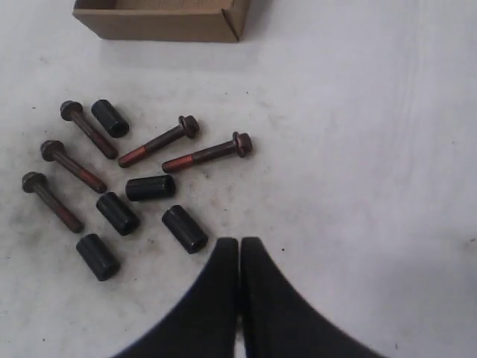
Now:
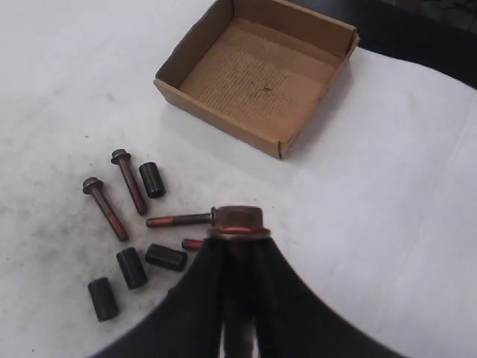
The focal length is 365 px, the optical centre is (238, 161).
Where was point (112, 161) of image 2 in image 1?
[64, 117]
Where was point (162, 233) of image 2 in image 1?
[140, 167]
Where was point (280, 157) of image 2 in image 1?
[237, 39]
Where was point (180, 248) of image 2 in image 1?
[162, 173]
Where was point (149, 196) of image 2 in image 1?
[113, 136]
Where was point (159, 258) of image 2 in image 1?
[141, 191]
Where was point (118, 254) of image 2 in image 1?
[97, 205]
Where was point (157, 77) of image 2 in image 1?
[76, 8]
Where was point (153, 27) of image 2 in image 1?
out of view
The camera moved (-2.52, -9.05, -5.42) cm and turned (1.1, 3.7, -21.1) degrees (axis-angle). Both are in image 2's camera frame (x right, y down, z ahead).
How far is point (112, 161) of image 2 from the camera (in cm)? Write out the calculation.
In image 1: (64, 117)
Lens distortion: small
With the camera's turn undone = (64, 117) rotated by (-1.1, -3.7, 21.1) degrees = (63, 57)
Disparity in y = 57 - 161 = -104 px
Pixels from centre = 57 - 161 = -104 px
Depth = (focal length · move down - pixels from centre · move ahead) / disparity = (365 · (-9.05) - (-104) · (-5.42)) / (-104) = (-3303.25 - 563.68) / (-104) = -3866.93 / (-104) = 37.2 cm
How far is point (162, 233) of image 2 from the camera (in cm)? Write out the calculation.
In image 1: (140, 167)
Lens distortion: small
With the camera's turn undone = (140, 167) rotated by (-1.1, -3.7, 21.1) degrees = (118, 133)
Disparity in y = 133 - 233 = -100 px
Pixels from centre = 133 - 161 = -28 px
Depth = (focal length · move down - pixels from centre · move ahead) / disparity = (365 · (-9.05) - (-28) · (-5.42)) / (-100) = (-3303.25 - 151.76) / (-100) = -3455.01 / (-100) = 34.6 cm
